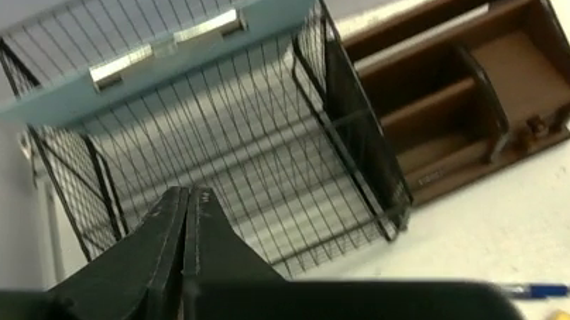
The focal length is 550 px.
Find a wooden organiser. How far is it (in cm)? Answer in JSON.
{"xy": [474, 82], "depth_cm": 47.7}
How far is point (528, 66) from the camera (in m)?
0.493
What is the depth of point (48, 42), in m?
0.553
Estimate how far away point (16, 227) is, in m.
0.613
